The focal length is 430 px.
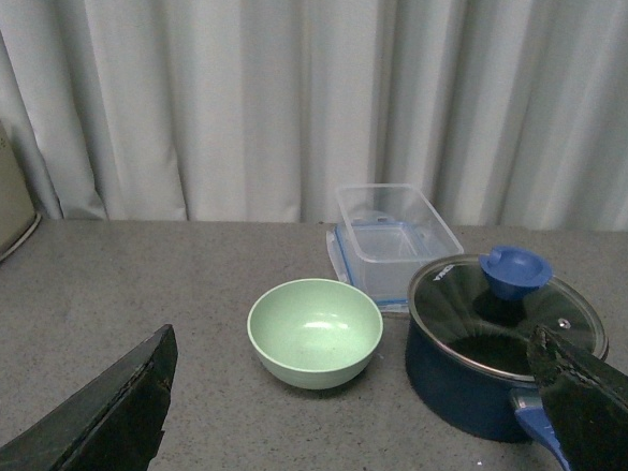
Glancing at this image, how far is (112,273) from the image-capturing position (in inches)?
23.05

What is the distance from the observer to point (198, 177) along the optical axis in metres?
0.674

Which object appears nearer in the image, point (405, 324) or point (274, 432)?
point (274, 432)

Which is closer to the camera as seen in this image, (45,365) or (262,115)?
(45,365)

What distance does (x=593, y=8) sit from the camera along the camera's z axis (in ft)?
1.881

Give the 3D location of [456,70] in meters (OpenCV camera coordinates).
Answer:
(0.212, -0.246, 0.636)

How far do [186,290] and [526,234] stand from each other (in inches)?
21.41

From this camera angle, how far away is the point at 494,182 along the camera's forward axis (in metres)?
0.697

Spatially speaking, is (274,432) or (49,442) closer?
(49,442)

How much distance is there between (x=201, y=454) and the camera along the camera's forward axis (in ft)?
1.176

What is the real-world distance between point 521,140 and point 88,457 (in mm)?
745

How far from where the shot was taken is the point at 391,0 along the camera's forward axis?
57.0cm

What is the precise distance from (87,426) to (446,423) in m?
0.384

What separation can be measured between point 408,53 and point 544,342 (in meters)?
0.598

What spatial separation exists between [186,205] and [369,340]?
424 millimetres

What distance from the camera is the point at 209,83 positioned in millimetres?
597

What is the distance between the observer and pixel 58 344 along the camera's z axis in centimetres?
46.9

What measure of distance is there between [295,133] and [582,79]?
0.416m

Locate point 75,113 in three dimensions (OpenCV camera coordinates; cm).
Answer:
(-35.6, -18.3, 63.0)

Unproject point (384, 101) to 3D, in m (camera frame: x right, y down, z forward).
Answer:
(0.107, -0.202, 0.647)

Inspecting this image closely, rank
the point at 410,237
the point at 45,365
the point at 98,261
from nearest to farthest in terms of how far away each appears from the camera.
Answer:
1. the point at 45,365
2. the point at 98,261
3. the point at 410,237

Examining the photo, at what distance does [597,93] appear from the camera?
0.608 meters

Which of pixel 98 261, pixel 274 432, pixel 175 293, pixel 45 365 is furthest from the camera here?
pixel 98 261
